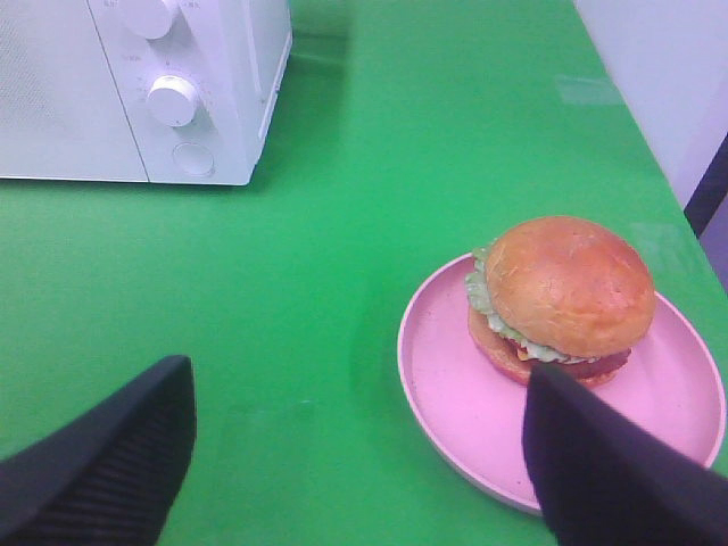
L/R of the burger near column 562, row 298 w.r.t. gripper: right
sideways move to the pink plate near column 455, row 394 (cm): 6.5 right
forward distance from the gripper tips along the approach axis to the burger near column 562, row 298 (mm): 203
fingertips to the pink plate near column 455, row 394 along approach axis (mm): 219
